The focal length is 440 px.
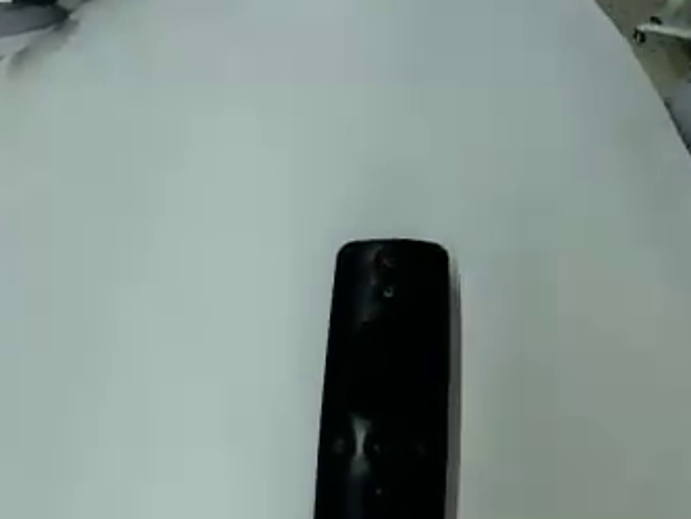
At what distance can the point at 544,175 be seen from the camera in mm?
170

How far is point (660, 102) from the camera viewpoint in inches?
7.73

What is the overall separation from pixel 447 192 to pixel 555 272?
0.170ft

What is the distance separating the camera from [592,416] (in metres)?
0.123

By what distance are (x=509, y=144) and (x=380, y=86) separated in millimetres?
67

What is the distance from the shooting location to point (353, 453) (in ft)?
0.350

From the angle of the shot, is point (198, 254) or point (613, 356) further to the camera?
point (198, 254)

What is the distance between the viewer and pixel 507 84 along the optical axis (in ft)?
0.655

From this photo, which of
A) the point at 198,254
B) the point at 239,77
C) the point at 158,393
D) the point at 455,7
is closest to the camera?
the point at 158,393

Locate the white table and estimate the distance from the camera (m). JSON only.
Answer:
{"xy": [108, 335], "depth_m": 0.153}

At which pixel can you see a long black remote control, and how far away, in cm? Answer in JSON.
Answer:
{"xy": [391, 443], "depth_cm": 10.7}

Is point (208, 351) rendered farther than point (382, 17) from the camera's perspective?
No

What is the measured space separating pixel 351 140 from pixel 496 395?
119 mm

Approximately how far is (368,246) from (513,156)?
0.085 metres

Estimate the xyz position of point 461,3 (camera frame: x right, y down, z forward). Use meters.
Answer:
(0.068, -0.171, 0.243)

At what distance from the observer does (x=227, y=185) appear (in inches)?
7.07

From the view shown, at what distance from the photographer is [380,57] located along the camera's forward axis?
214mm

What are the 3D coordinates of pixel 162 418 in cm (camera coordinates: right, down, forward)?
(-6.5, 5.2, 13.6)

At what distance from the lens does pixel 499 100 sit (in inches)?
7.63
